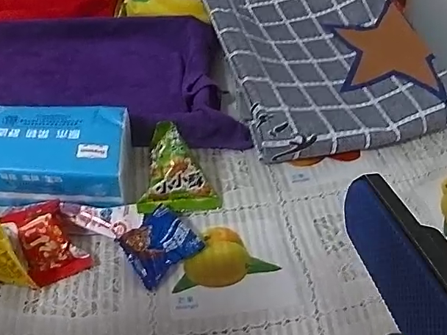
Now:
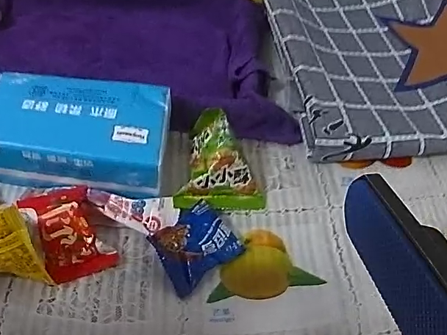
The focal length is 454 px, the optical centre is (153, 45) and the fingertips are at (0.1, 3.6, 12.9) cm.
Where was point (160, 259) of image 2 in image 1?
[128, 258]
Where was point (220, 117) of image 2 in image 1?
[170, 129]
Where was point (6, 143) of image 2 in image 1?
out of view
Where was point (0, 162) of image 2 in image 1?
out of view
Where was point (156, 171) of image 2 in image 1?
[118, 181]
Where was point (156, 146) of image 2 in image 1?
[116, 159]
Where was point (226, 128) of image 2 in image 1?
[176, 138]
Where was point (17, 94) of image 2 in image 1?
out of view
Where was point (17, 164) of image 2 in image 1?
out of view
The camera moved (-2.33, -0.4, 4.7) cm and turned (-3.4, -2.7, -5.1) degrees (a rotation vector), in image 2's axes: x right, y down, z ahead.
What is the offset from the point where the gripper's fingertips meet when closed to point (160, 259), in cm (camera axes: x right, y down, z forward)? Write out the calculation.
Same point in image 1: (128, 258)
Lens distortion: large, but it mostly cancels out here
Corrected for the turn = (128, 258) rotated by (3.4, 2.7, 5.1) degrees = (133, 224)
Disparity in y = 224 - 259 = -35 px
Pixels from centre = 224 - 45 = 179 px
Depth = (focal length · move down - pixels from centre · move ahead) / disparity = (454 · (-0.4) - 179 · 4.7) / (-35) = (-181.6 - 841.3) / (-35) = -1022.9 / (-35) = 29.2 cm
Right of the camera ≈ 0.5 cm
Down from the camera ≈ 15.0 cm
From the fingertips = (right, down, depth) - fingertips = (0.5, 15.0, 29.2) - (0.1, 3.6, 12.9) = (0.4, 11.4, 16.3) cm
Between the fingers? no
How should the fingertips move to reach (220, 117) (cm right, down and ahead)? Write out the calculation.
Same point in image 1: (170, 129)
Lens distortion: small
Corrected for the turn = (170, 129) rotated by (3.4, 2.7, 5.1) degrees = (185, 104)
Disparity in x = 185 - 220 = -35 px
Pixels from centre = 185 - 153 = 32 px
Depth = (focal length · move right - pixels from centre · move ahead) / disparity = (454 · (-2.33) - 32 · 4.7) / (-35) = (-1057.82 - 150.4) / (-35) = -1208.22 / (-35) = 34.5 cm
Right of the camera = (x - centre x) · depth / focal length = (220 - 153) · 34.5 / 454 = 5.1 cm
Down from the camera = (y - centre y) · depth / focal length = (117 - 45) · 34.5 / 454 = 5.5 cm
From the fingertips = (right, down, depth) - fingertips = (5.1, 5.5, 34.5) - (0.1, 3.6, 12.9) = (5.0, 1.9, 21.6) cm
Between the fingers? no
